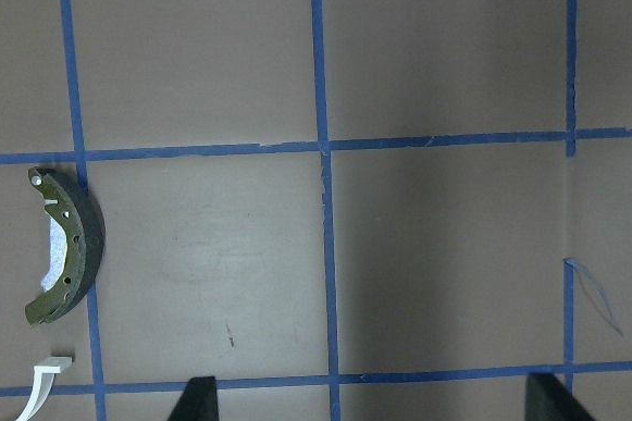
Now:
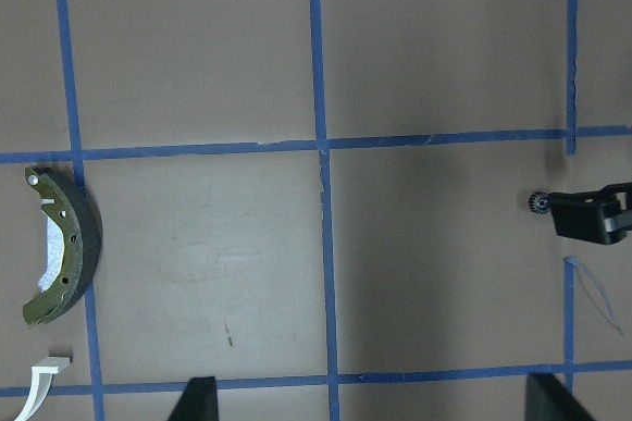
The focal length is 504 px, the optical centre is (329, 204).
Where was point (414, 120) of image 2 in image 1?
[415, 121]
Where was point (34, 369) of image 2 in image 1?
[36, 368]
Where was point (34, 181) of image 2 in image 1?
[37, 181]
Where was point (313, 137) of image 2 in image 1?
[315, 139]
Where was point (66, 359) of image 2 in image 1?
[68, 359]
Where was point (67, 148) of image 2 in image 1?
[71, 149]
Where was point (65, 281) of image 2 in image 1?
[68, 281]
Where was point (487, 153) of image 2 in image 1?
[487, 155]
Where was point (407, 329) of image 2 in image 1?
[407, 329]
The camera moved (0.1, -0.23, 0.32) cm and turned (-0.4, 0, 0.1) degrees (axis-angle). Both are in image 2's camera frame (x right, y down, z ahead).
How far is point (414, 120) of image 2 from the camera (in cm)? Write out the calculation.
Match in image 1: (415, 121)
Lens distortion: small
With the camera's turn undone = (415, 121) rotated by (0.4, 0, -0.1) degrees = (415, 117)
Parallax in y = 117 - 120 = -3 px, too small to triangulate
Depth: about 49.0 cm
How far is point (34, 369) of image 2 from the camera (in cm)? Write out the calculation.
Match in image 1: (36, 368)
Lens distortion: small
With the camera's turn undone = (36, 368) rotated by (0.4, 0, -0.1) degrees = (37, 365)
Parallax in y = 365 - 369 = -4 px, too small to triangulate
Depth: about 49.5 cm
